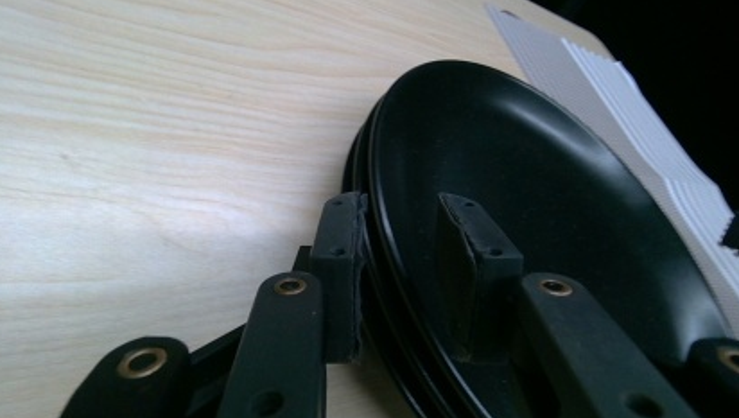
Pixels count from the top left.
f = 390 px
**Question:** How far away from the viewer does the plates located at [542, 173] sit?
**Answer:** Approximately 23.9 centimeters.

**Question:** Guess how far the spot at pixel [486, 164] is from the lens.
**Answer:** 22.5 centimeters, roughly.

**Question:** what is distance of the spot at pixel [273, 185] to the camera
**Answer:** The camera is 17.0 centimeters from the spot at pixel [273, 185].

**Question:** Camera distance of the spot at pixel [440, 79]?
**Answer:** About 20.4 centimeters from the camera.

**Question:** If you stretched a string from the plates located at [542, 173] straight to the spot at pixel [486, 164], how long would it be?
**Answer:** Around 4.1 centimeters.

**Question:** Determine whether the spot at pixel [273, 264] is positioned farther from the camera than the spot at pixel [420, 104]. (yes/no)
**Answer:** No.

